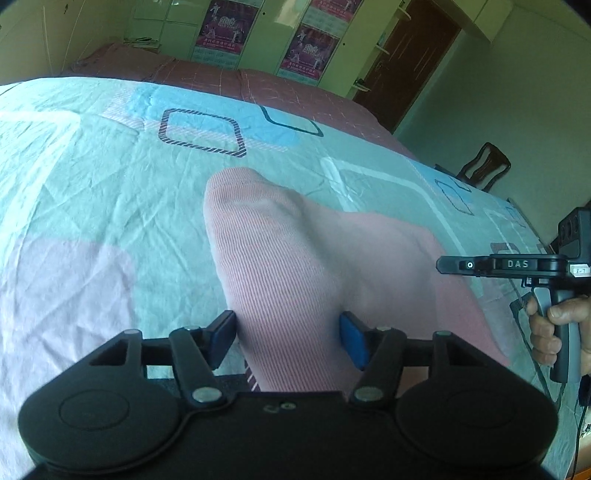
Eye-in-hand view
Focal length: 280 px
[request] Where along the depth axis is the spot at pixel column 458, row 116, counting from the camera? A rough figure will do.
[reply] Approx. 243 centimeters.
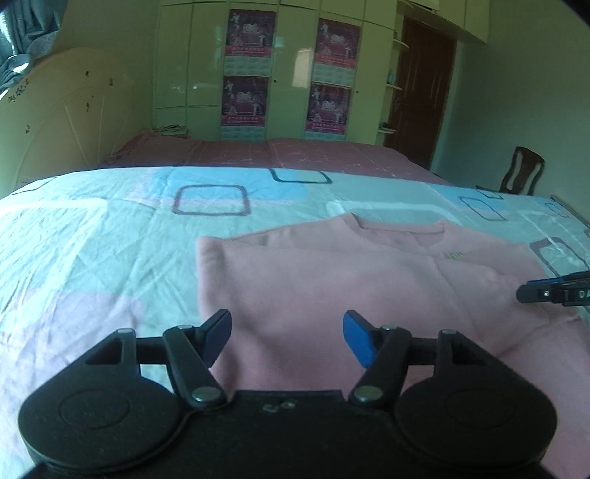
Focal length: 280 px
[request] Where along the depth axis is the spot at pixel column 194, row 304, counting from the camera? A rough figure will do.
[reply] Approx. 21 centimeters.
